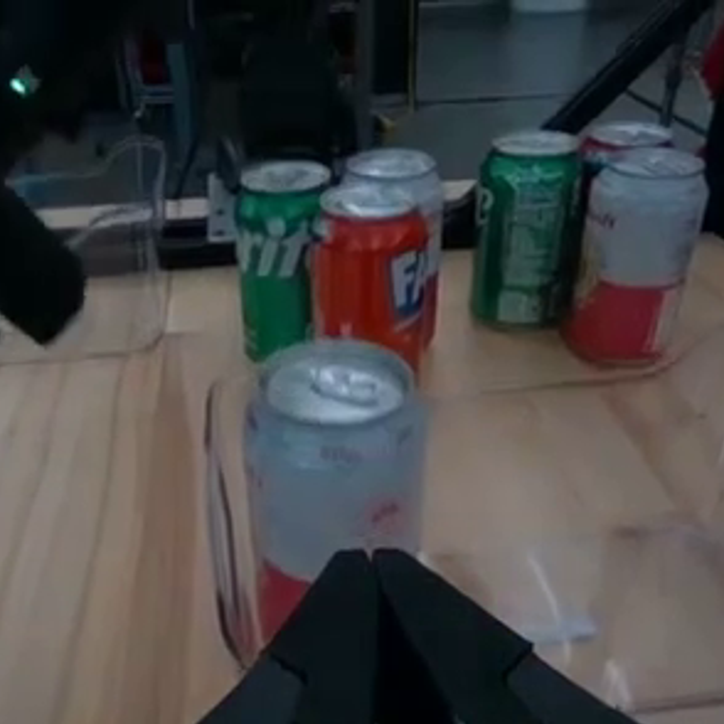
Q: From the middle of the image, which direction, right or left, should a sideways sweep go so that it meets the silver-and-red can located at (651, 188) on its way to the border?
A: right
Q: Someone told to hand over the right one of the green can located at (530, 176) and the silver-and-red can located at (651, 188), as seen in this photo, gives the green can located at (530, 176). Was that wrong?
A: yes
